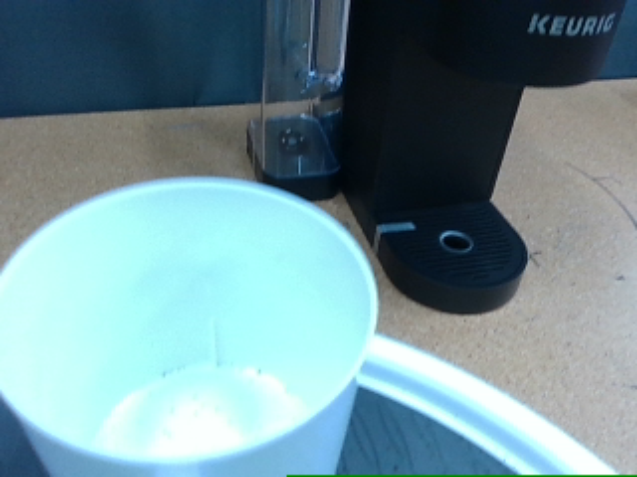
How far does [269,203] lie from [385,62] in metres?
0.34

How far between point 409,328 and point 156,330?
319 mm

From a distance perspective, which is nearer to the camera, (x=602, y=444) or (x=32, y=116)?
(x=602, y=444)

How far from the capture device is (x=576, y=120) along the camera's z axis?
30.45 inches

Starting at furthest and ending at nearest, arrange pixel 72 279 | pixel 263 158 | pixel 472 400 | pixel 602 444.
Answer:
pixel 263 158 > pixel 602 444 > pixel 472 400 > pixel 72 279

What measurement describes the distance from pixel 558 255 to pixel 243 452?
51.0cm

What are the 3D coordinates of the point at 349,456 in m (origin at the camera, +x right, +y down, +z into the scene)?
(0.006, 0.066, 0.184)

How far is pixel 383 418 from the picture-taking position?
0.638ft

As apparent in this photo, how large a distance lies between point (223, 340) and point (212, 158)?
0.48 metres

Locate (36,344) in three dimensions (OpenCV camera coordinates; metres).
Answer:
(-0.061, 0.022, 0.128)

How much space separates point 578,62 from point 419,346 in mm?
220

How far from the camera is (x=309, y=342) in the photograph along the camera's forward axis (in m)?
0.16

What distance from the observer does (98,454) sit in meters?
0.09

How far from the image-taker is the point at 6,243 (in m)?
0.51

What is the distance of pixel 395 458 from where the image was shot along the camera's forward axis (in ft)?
0.61

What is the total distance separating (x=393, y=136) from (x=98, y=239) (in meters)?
0.37

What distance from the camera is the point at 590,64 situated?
1.195 feet

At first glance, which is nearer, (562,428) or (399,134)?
(562,428)

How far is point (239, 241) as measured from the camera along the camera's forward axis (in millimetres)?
155

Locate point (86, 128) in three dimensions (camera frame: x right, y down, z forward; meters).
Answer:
(-0.261, -0.119, 0.662)

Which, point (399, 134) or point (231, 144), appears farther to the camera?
point (231, 144)

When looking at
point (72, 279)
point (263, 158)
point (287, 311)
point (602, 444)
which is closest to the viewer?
point (72, 279)

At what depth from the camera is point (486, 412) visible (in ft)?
0.62
